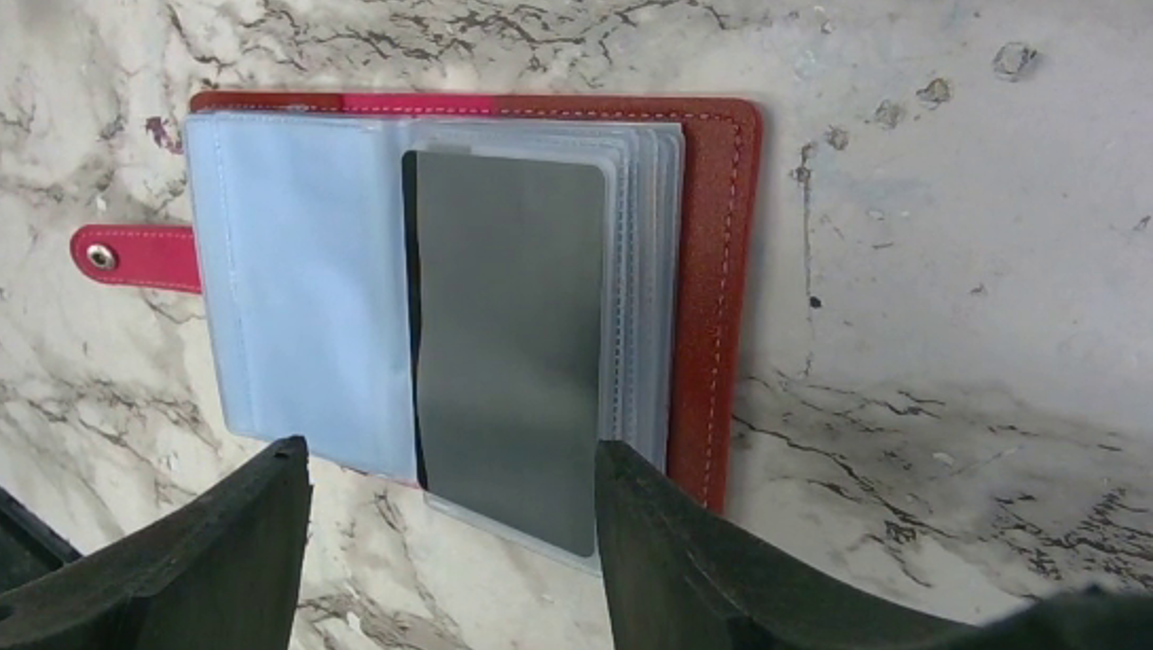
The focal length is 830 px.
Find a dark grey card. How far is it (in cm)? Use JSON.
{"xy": [502, 231], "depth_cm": 17.4}
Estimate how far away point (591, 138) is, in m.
0.157
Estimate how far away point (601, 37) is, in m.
0.165
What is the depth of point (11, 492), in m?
0.404
